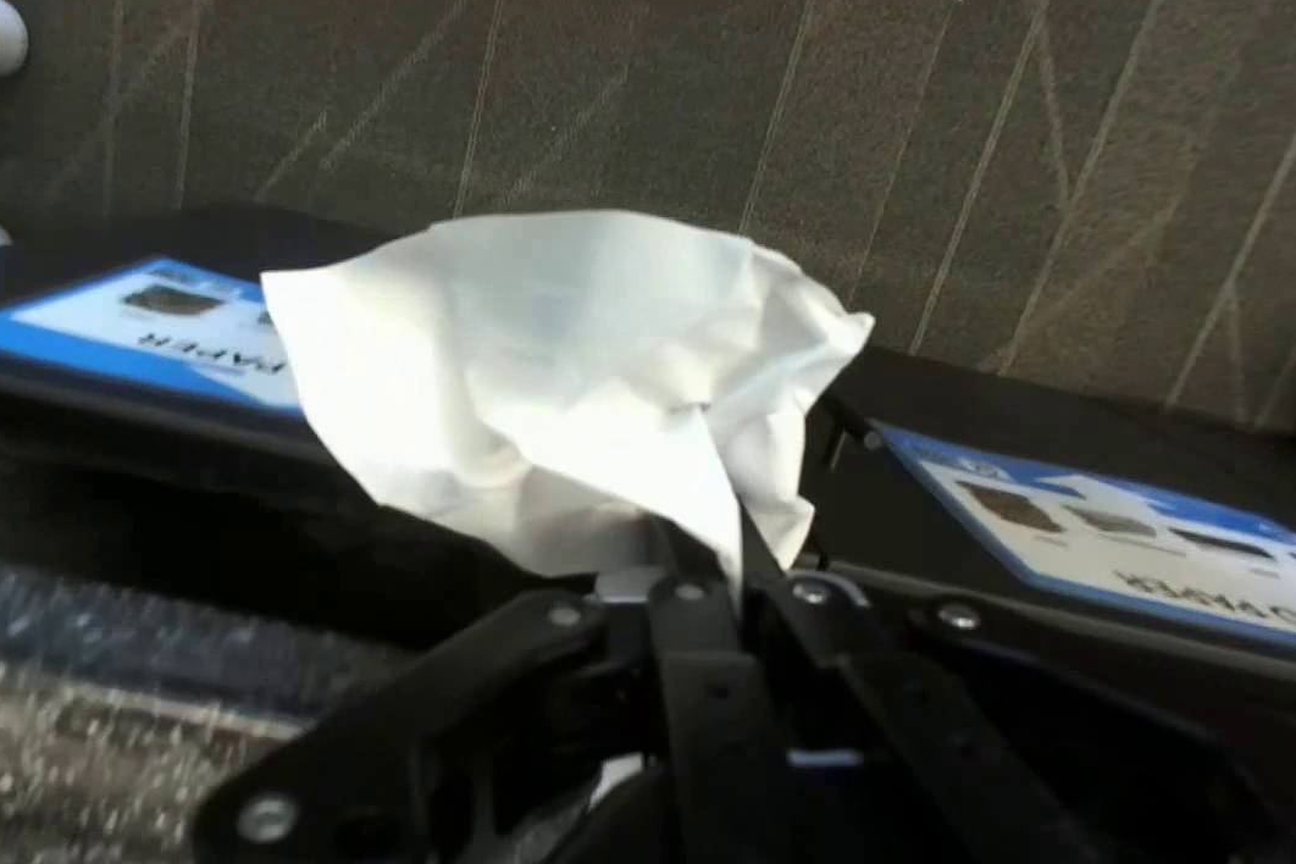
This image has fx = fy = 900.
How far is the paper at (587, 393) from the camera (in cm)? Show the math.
Actual size ≈ 9.0 cm
Edge pixels: (289, 369), (807, 412)
Size in the image = √((807 - 289)² + (412 - 369)²) = 520 px
Depth = focal length × actual size / size in the image = 900 × 9.0 / 520 = 15.6 cm
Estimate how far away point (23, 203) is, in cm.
99.1
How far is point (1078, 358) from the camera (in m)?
1.017
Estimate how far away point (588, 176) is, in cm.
97.9
